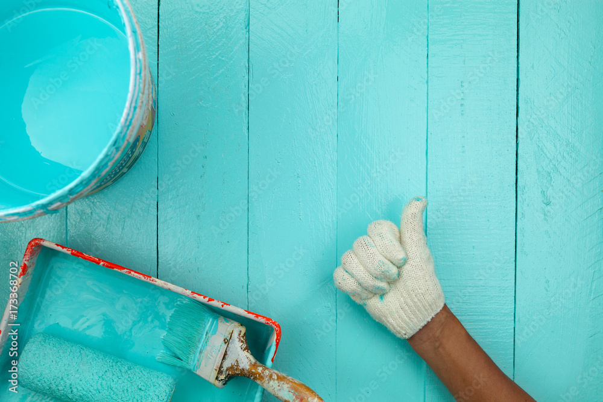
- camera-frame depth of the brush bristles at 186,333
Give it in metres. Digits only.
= 0.504
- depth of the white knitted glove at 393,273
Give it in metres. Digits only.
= 0.509
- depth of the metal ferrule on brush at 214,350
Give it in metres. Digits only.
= 0.491
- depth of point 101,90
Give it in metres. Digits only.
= 0.456
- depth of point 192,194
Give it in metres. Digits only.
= 0.551
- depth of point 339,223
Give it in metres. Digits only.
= 0.555
